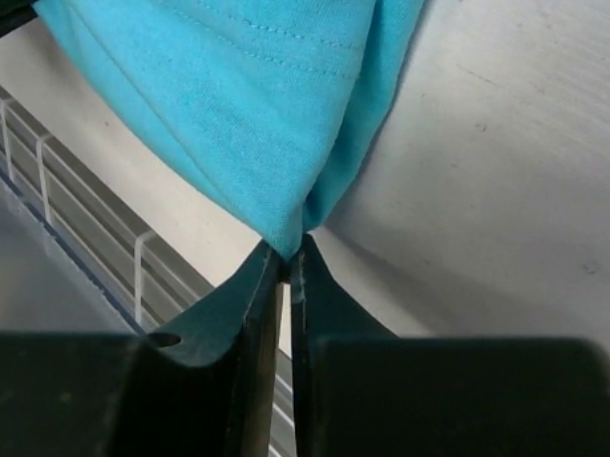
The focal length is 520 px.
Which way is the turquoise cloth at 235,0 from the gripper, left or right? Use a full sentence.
For alignment with the turquoise cloth at 235,0, the direction of travel is left.
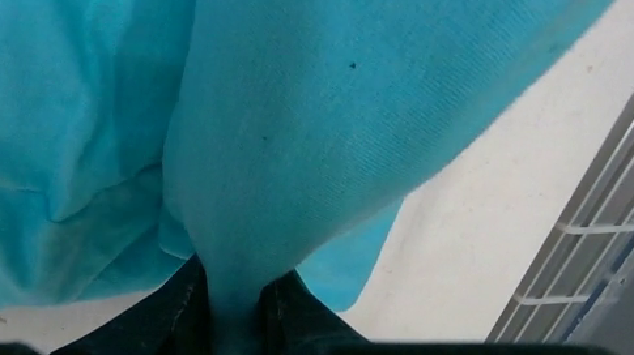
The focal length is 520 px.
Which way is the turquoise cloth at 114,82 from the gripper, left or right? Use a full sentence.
For alignment with the turquoise cloth at 114,82, the direction of travel is left.
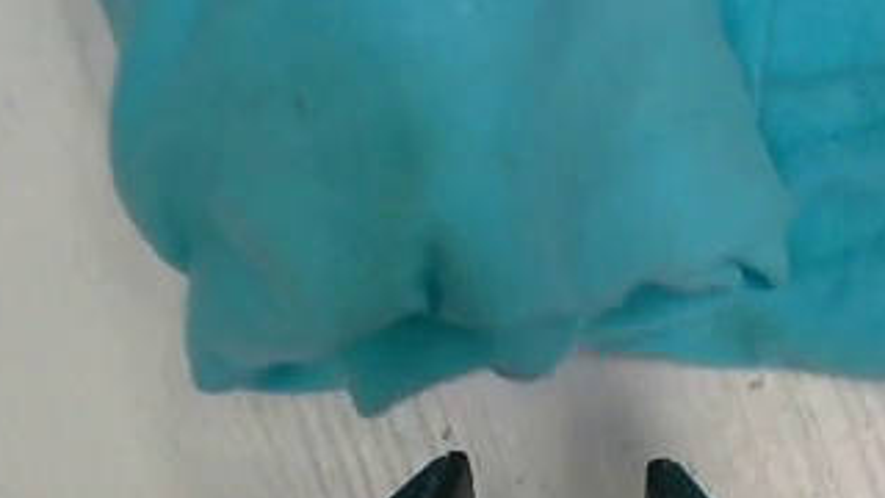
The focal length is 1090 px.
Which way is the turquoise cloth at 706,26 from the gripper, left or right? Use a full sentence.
For alignment with the turquoise cloth at 706,26, the direction of travel is right.
